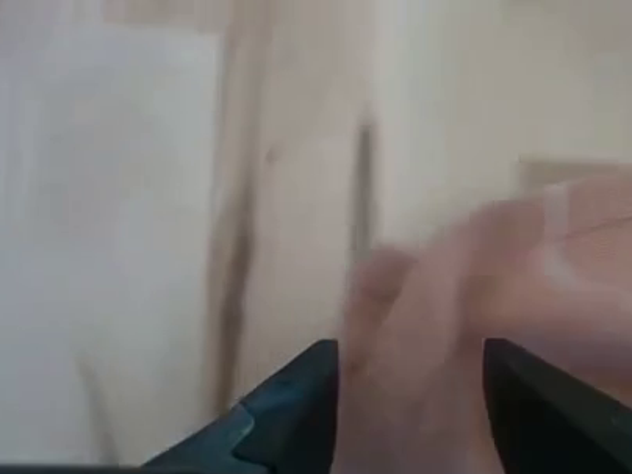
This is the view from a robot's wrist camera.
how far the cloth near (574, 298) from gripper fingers 0.057 meters
